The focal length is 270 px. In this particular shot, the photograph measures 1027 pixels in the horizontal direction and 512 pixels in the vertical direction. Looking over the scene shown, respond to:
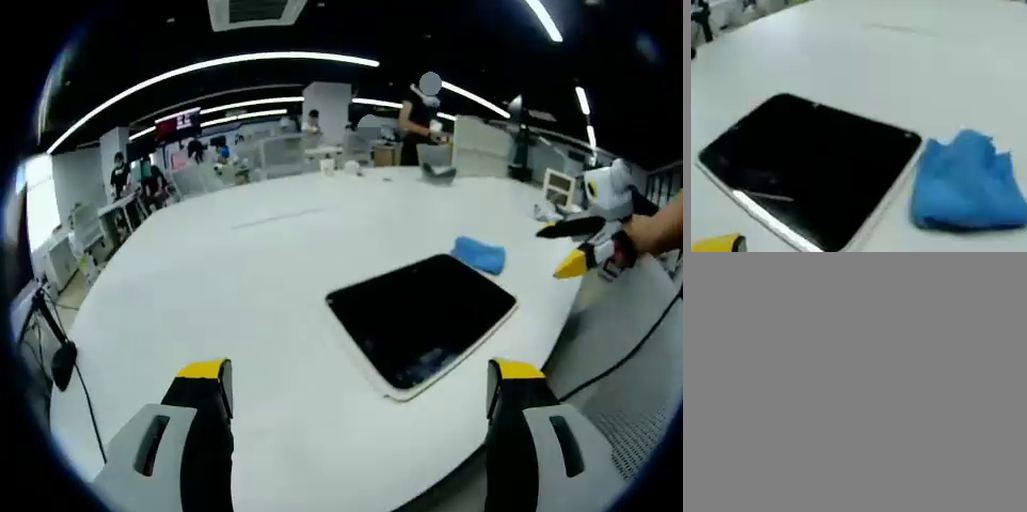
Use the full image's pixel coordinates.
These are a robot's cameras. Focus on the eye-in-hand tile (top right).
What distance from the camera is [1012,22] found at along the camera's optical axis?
628mm

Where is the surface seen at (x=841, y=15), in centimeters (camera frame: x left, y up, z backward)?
(5.6, 32.9, -75.7)

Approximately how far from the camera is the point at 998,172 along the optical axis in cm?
20.4

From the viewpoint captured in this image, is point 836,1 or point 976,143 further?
point 836,1

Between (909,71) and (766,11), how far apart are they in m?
4.791

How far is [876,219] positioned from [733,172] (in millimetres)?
158

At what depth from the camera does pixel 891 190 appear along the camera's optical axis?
0.221 metres

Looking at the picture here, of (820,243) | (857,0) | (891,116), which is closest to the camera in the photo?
(820,243)

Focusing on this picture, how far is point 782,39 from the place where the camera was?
2.043ft

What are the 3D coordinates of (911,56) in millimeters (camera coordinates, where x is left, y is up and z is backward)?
(-92, 123, -457)

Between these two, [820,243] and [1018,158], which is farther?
[1018,158]

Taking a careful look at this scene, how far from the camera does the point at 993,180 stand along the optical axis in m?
0.193

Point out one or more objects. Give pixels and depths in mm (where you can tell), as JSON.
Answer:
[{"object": "cloth", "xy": [974, 182], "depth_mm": 189}, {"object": "mirror", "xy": [808, 170]}, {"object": "table", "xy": [999, 64], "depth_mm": 408}]

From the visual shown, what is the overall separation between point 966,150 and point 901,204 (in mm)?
72

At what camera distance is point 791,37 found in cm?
63.0

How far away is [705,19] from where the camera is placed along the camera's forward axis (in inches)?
37.18

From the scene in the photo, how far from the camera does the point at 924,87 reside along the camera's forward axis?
0.364 m

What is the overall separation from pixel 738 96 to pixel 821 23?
0.391m
